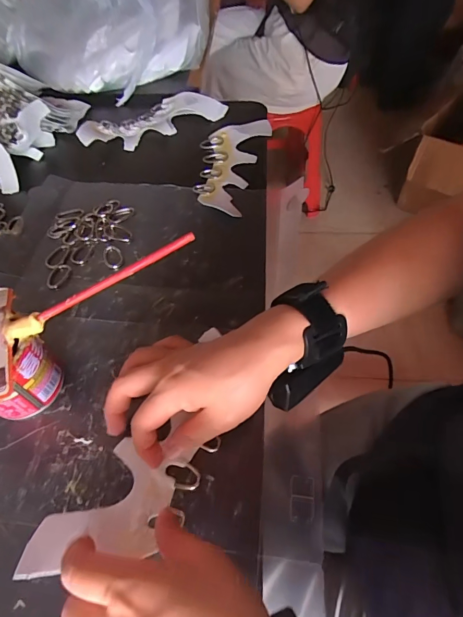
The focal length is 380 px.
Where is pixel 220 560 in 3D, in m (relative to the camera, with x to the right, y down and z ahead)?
(-0.006, 0.137, 0.207)

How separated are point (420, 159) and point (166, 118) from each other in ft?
3.635

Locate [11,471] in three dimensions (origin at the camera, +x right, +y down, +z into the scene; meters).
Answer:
(-0.170, 0.125, 0.293)

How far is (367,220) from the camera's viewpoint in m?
1.537

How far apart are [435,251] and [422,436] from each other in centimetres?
16.8

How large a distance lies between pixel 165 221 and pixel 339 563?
39.4 cm

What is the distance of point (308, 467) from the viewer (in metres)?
0.419

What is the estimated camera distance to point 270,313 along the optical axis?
0.896 ft

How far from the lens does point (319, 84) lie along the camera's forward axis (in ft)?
3.810

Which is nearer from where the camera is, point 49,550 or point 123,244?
point 49,550

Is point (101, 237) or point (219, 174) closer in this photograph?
point (101, 237)

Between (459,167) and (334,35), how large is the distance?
23.59 inches

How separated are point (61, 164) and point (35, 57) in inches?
9.37

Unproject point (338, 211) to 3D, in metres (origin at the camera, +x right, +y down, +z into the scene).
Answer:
(0.427, -0.388, 1.526)

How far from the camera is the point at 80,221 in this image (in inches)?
17.51

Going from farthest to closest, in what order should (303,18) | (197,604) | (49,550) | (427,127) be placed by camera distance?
(427,127) → (303,18) → (49,550) → (197,604)

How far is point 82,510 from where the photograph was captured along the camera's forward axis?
0.271m

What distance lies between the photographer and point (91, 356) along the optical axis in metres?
0.349

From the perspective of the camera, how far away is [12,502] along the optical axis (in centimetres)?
28.0

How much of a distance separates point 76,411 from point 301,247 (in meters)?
1.249

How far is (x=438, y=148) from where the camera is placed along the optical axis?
4.316ft

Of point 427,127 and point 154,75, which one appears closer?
point 154,75

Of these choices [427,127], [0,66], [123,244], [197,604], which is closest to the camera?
[197,604]
